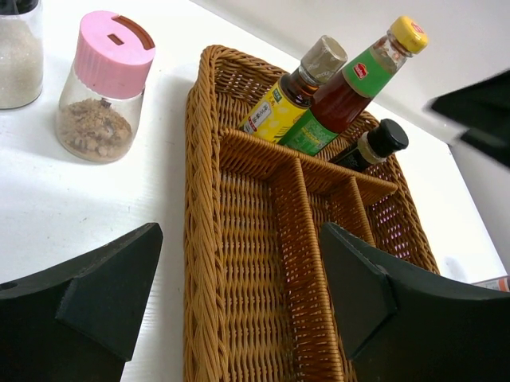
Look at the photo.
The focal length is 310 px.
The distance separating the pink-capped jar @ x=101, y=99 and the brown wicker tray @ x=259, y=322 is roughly 0.22 metres.
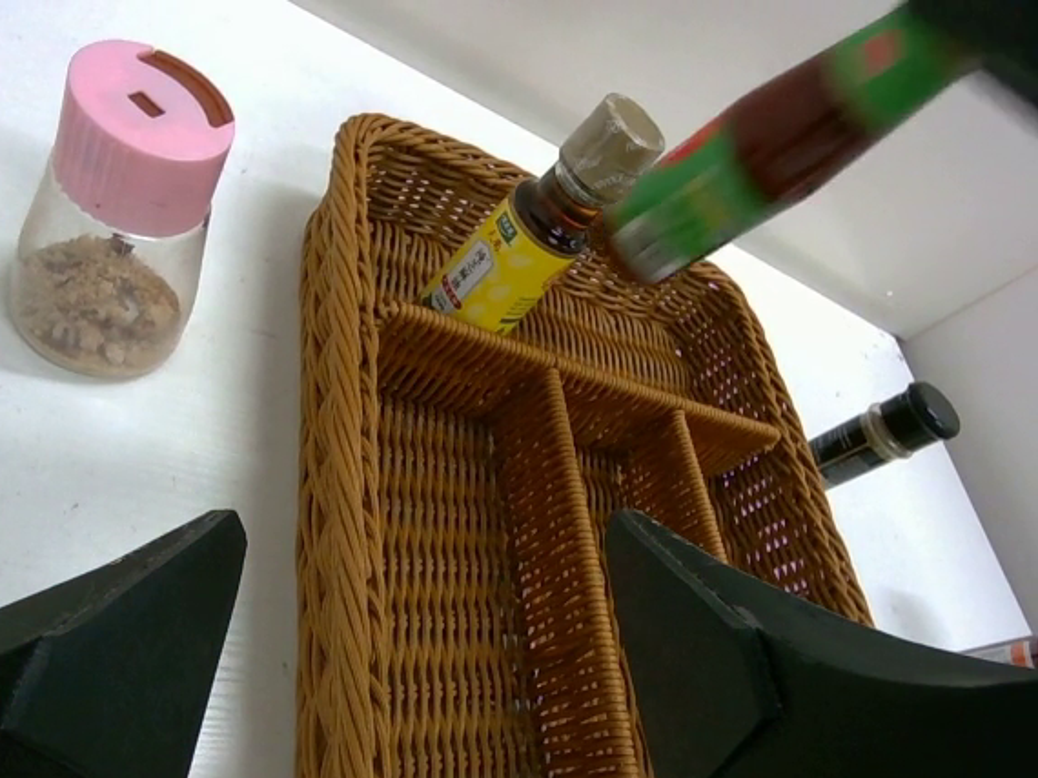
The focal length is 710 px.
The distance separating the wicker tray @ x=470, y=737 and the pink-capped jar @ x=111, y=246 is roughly 0.21 metres.
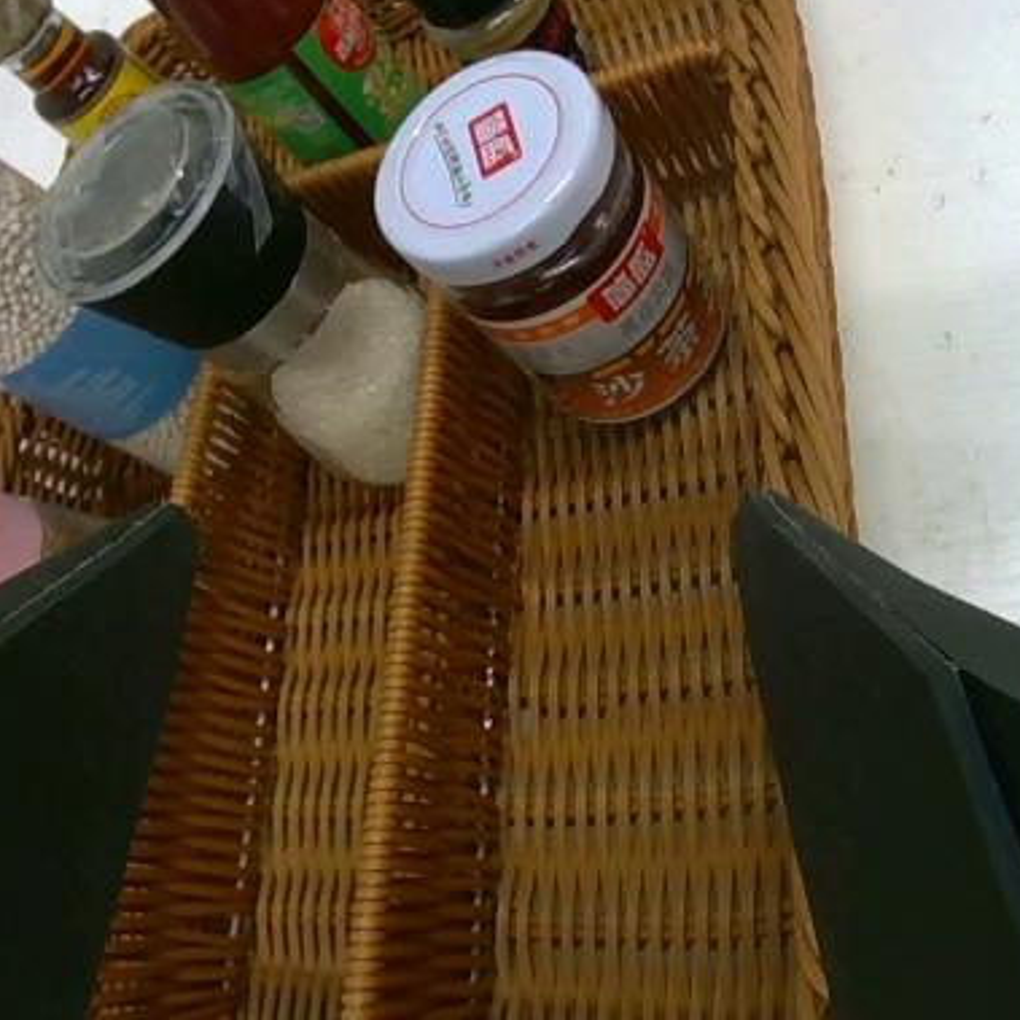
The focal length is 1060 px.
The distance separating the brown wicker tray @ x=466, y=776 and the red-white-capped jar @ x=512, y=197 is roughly 0.15 metres.
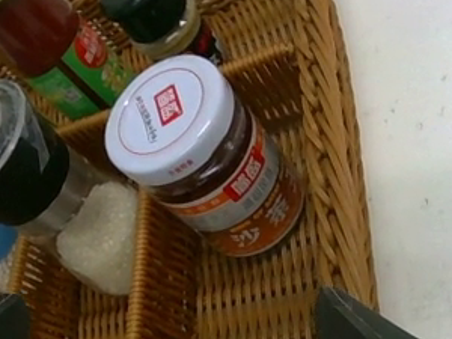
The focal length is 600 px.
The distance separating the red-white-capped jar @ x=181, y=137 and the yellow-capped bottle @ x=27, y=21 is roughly 0.14 metres.
